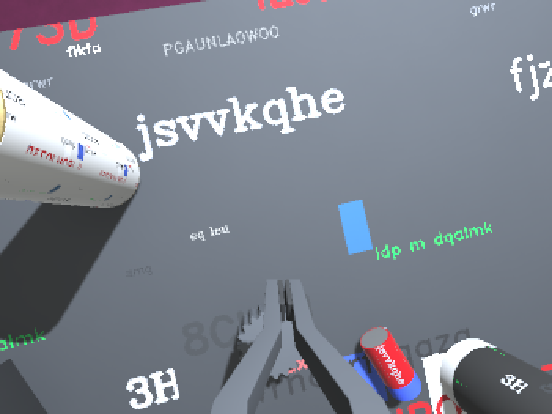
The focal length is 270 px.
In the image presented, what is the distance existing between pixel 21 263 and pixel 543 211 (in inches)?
17.73

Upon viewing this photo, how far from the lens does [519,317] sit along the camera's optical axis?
25.6 centimetres

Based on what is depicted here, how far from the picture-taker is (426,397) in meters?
0.241

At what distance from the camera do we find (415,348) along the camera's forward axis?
24.2cm

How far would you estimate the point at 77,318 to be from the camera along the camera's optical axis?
208mm

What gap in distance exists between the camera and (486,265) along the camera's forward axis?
0.254 m

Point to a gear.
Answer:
(253, 329)

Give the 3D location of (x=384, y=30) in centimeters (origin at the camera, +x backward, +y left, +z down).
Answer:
(-25.3, -9.4, -15.3)

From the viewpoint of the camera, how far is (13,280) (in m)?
0.204

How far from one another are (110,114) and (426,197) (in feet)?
0.909

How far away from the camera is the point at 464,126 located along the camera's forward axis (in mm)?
258

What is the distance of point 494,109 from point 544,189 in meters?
0.087

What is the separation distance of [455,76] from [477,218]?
12.8 cm

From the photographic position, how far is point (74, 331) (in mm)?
208

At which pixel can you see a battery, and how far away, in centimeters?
(390, 364), 21.2 centimeters

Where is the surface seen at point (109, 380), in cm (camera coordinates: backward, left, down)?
(-20.9, 13.4, 14.0)
